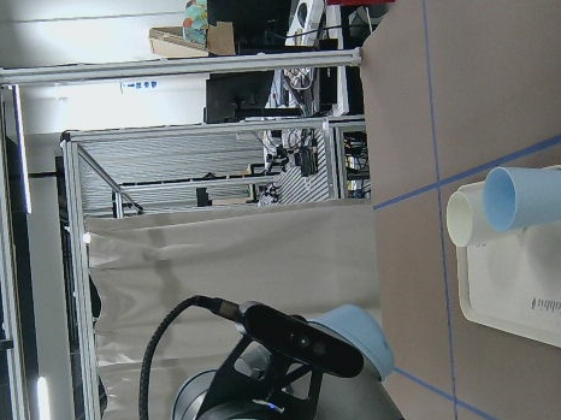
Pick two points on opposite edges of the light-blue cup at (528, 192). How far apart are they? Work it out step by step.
Actual span: about 6.4 cm
Endpoints: (528, 169), (528, 225)
Span in the image = 225 - 169 = 56 px
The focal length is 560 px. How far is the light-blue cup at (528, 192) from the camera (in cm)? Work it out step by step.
Distance = focal length * actual span / span in the image = 560 * 6.4 / 56 = 64.0 cm
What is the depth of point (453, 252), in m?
0.98
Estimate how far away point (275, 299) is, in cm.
199.9
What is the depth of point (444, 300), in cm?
103.6
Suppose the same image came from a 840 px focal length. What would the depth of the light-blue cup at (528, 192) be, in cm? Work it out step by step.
Distance = focal length * actual span / span in the image = 840 * 6.4 / 56 = 96.0 cm
